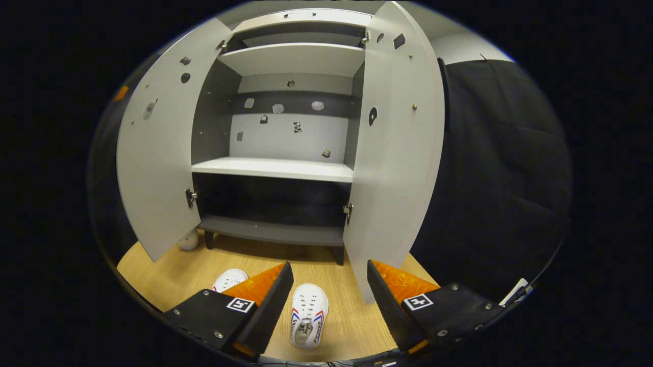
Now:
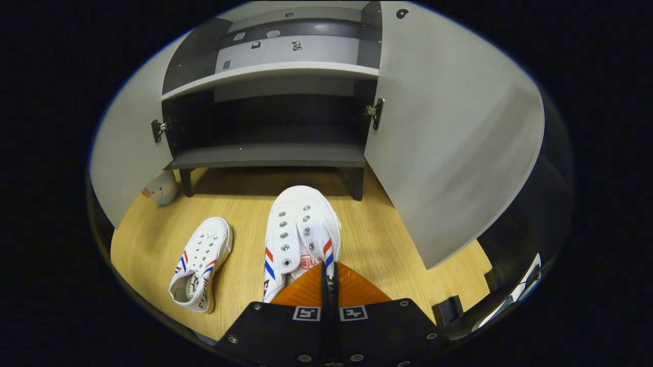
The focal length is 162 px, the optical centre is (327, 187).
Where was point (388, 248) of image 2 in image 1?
[359, 298]
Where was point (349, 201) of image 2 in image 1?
[334, 266]
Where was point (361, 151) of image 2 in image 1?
[341, 236]
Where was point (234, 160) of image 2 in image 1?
[252, 235]
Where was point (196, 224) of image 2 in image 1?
[218, 270]
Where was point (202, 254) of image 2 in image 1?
hidden
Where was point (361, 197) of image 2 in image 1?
[342, 263]
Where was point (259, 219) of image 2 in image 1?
hidden
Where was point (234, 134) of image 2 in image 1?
[248, 207]
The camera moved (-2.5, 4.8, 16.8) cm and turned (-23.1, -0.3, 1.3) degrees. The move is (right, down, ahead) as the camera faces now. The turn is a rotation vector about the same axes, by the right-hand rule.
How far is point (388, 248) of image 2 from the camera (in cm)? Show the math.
In image 1: (359, 298)
Lens distortion: too large to triangulate
Estimated depth ~ 30.1 cm
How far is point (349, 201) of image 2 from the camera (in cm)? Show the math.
In image 1: (334, 266)
Lens distortion: too large to triangulate
Estimated depth ~ 41.7 cm
